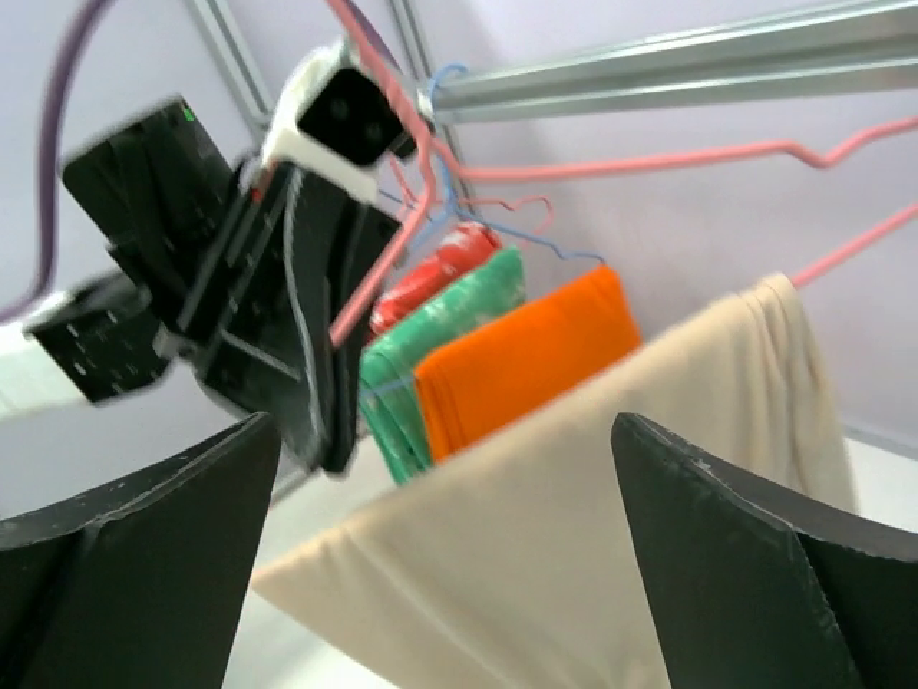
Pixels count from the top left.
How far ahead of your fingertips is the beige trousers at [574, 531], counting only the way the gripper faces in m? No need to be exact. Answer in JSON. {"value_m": 0.02}
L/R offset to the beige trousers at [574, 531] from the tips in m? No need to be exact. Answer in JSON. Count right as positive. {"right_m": 0.06}
